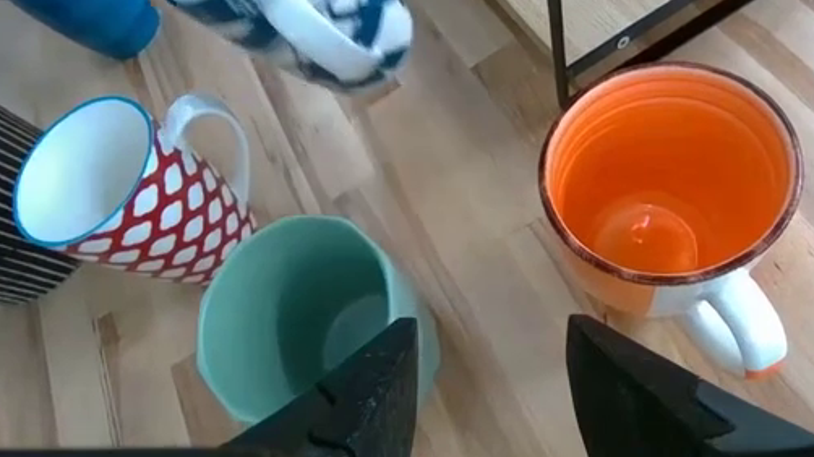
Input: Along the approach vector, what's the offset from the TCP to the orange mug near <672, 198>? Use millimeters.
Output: 156 mm.
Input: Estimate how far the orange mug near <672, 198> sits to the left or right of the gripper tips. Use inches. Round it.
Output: 4 in to the right.
